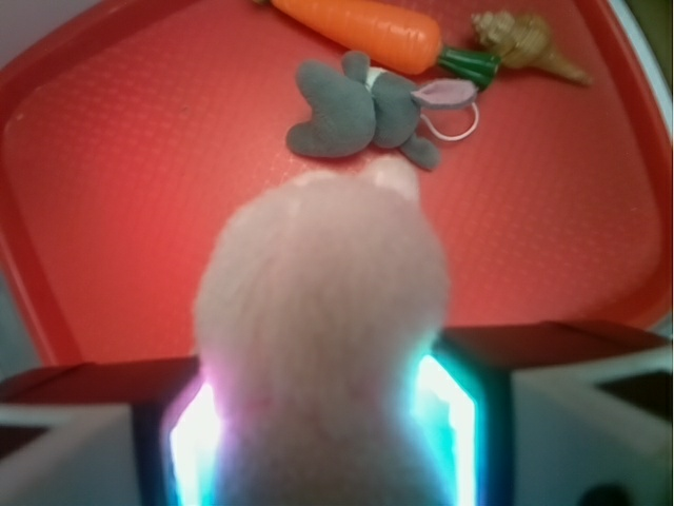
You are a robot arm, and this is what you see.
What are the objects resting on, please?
They are resting on a red tray with a raised rim.
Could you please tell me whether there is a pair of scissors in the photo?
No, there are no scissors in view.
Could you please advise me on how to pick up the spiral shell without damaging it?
Grip it gently around the middle.
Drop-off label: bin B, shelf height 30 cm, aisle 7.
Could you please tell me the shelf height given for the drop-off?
30 cm
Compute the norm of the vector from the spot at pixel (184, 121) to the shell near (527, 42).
around 0.196m
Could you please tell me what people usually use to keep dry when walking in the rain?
An umbrella or a raincoat.
